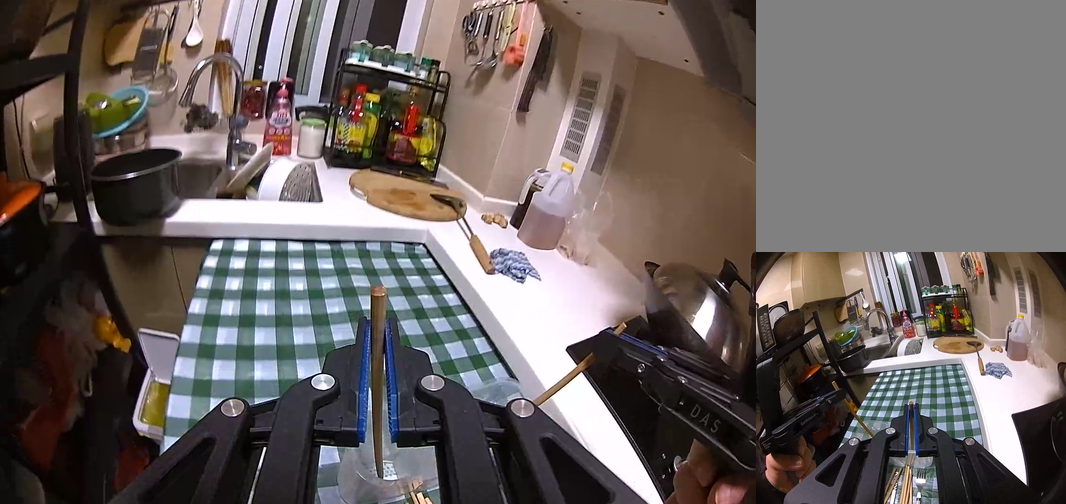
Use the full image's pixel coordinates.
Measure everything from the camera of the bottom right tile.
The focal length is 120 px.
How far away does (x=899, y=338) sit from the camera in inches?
34.26

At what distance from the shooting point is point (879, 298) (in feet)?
3.413

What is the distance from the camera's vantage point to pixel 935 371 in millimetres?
622

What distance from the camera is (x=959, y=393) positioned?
45.5 centimetres

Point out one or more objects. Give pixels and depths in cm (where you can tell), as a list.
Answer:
- paler chopstick (910, 422)
- wooden cutting board (957, 346): 67.0 cm
- oil jug (1017, 343)
- fork (920, 483)

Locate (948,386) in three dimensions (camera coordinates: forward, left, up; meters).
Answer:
(0.507, -0.168, -0.033)

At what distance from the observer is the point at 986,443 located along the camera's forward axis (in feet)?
0.732

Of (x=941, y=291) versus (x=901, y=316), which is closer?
(x=941, y=291)

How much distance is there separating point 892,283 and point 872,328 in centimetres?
55.5

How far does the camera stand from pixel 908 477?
0.235 meters

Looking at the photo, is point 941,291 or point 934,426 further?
point 941,291

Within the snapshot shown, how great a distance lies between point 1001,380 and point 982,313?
0.520 m

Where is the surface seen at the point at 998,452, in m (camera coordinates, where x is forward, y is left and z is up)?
(0.184, -0.208, -0.177)

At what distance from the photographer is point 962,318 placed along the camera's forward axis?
82.2cm

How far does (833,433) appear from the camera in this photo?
69.6 centimetres

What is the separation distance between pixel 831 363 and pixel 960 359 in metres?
0.844

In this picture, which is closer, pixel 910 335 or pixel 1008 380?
pixel 1008 380

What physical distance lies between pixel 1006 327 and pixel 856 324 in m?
1.379
